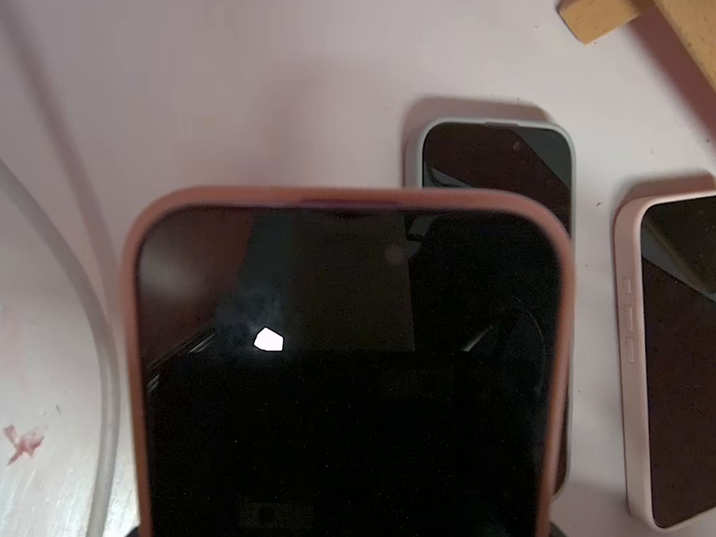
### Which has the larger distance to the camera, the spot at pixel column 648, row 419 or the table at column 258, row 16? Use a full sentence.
Of the two, the spot at pixel column 648, row 419 and the table at column 258, row 16, the farther is the spot at pixel column 648, row 419.

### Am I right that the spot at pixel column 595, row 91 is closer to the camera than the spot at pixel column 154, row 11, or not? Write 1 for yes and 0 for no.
0

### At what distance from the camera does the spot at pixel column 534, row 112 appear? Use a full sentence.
The spot at pixel column 534, row 112 lies at roughly 20.5 centimeters from the camera.

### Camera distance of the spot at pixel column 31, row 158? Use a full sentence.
The camera is separated from the spot at pixel column 31, row 158 by 13.4 centimeters.

